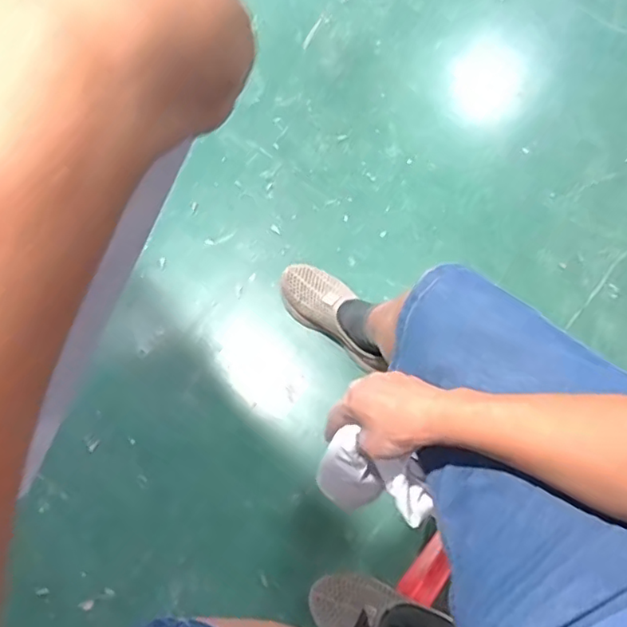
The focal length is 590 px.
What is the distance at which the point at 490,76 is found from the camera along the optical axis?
1249 millimetres

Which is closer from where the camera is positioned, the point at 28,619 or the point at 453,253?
the point at 28,619

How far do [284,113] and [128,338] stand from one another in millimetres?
549

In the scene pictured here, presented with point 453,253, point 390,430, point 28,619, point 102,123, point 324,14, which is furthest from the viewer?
point 324,14

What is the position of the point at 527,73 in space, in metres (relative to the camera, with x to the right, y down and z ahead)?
(0.451, -0.505, 1.233)

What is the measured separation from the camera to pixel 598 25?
1.284 meters

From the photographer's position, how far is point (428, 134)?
3.810 feet

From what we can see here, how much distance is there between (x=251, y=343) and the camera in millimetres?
1042

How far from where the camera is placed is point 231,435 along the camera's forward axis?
993 millimetres

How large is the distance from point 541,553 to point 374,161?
34.54 inches

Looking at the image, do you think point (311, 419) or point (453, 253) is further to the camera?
point (453, 253)

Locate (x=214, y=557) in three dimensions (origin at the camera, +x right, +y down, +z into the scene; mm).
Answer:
(-153, 379, 908)

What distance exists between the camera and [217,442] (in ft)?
3.236

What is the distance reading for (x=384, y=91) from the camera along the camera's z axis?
1.217 metres

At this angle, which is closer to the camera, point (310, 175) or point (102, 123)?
point (102, 123)

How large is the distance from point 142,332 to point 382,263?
0.450 meters

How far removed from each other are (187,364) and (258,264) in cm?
22.4

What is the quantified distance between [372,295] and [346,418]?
550mm

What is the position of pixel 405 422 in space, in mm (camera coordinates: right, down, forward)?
(76, 90, 482)

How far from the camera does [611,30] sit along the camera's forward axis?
1279mm

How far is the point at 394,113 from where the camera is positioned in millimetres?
1194

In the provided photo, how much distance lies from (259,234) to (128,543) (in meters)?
0.574

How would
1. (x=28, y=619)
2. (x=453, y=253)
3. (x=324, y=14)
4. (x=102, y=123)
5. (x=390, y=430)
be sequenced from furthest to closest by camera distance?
(x=324, y=14) > (x=453, y=253) > (x=28, y=619) > (x=390, y=430) > (x=102, y=123)
